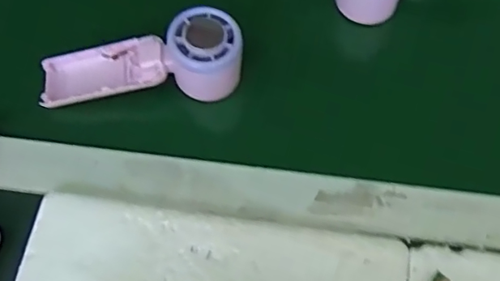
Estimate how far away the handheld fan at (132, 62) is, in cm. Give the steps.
Endpoints: (42, 61), (242, 54)
Real span ≈ 16.5 cm
Apparent span = √((242 − 42)² + (61 − 54)²) = 200 px
Focal length ≈ 520 px
Distance = focal length × real span / apparent span = 520 × 16.5 / 200 = 42.9 cm
